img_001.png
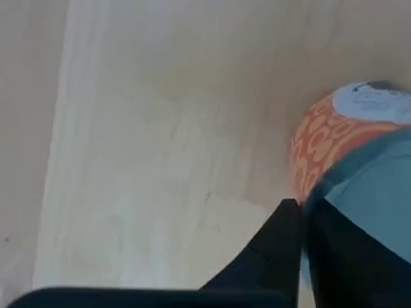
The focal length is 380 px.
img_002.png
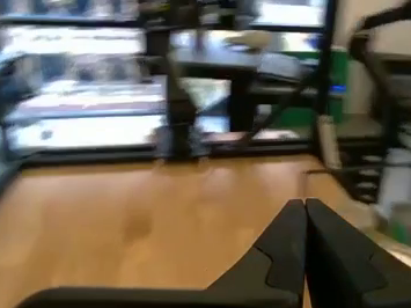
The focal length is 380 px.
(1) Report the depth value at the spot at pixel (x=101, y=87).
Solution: Maybe 327.2cm.
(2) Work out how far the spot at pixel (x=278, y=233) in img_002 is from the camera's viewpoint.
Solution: Roughly 7.9cm from the viewpoint.
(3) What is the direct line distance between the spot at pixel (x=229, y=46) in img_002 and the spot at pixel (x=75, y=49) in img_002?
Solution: About 187.3cm apart.
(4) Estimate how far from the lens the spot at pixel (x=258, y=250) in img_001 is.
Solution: Close to 7.1cm.
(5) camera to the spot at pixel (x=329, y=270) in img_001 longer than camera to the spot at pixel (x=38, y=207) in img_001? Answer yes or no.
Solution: No.
